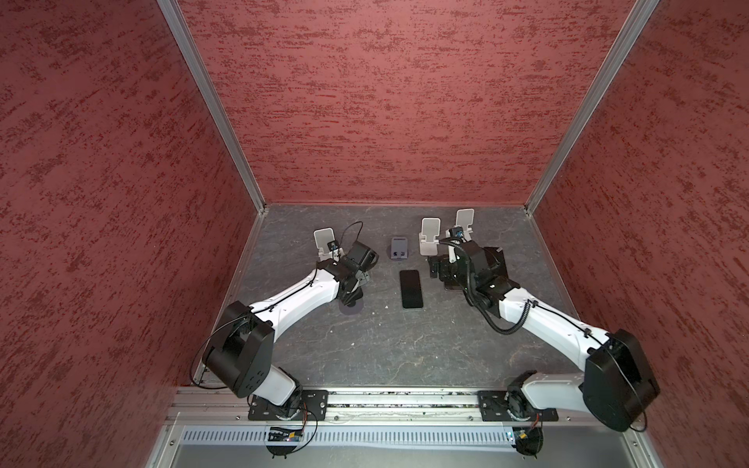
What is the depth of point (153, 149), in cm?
68.4
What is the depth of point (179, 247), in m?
0.78
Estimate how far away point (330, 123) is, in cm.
95.9
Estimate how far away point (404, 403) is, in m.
0.77
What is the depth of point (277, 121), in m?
0.97
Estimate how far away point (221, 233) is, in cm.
100.0
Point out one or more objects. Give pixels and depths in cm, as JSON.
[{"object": "black phone", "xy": [413, 298], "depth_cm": 95.1}, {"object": "white slotted cable duct", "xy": [380, 440], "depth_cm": 71.7}, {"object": "aluminium base rail", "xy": [191, 407], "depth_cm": 77.3}]
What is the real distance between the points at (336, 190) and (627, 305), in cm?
104.5
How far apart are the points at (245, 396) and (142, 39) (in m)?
0.81
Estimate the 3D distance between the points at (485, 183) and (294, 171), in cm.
78.3
